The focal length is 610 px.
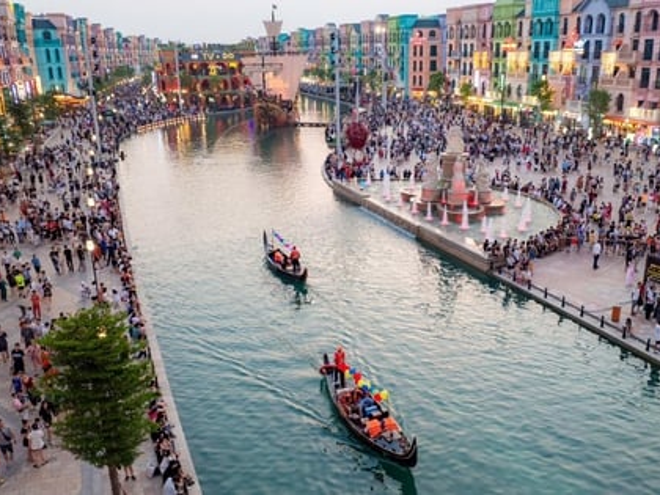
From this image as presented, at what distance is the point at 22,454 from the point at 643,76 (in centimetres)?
6782

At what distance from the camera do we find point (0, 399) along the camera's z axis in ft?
67.4

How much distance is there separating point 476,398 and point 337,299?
10460 millimetres

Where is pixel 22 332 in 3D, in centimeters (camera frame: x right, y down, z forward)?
(-1152, 319, 2372)

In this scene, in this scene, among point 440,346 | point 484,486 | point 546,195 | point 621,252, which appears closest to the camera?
point 484,486

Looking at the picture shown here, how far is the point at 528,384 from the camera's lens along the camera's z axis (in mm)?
22304

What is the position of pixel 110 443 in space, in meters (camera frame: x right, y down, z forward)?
(-4.89, 4.40, 14.01)

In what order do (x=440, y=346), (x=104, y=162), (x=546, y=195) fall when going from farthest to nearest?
(x=104, y=162)
(x=546, y=195)
(x=440, y=346)

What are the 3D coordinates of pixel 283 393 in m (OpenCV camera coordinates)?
(-1.67, 5.31, 22.40)

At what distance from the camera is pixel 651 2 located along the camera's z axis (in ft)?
204

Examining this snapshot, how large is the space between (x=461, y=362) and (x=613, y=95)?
186ft

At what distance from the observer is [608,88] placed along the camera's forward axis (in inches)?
2711

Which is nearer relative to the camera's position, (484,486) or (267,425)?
(484,486)

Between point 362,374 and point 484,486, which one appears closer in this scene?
point 484,486

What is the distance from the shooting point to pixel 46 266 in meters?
33.8

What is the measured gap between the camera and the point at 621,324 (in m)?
25.4

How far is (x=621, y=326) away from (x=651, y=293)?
82.6 inches

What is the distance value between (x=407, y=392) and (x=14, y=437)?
12.6 metres

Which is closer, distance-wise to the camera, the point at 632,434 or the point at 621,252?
the point at 632,434

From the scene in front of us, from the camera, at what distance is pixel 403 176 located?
54.4 metres

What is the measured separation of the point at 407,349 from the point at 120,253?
17.3 meters

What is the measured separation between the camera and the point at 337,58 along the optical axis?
62.2 meters

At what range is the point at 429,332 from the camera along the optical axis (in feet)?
86.7
